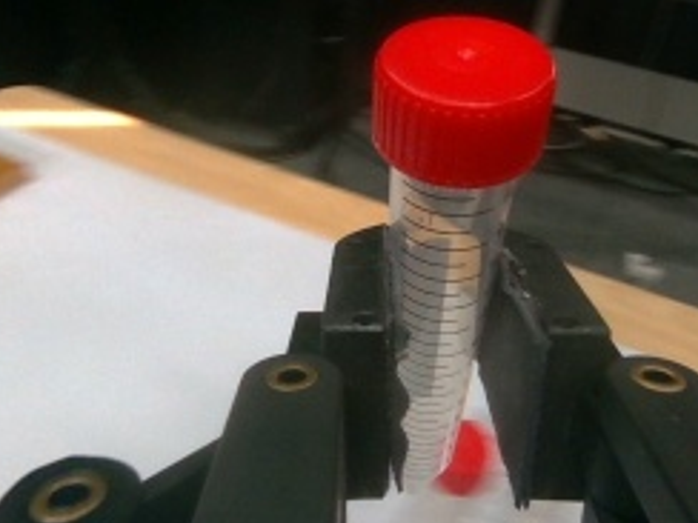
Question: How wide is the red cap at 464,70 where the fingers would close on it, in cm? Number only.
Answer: 1.6

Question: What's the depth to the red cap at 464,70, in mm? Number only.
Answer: 58

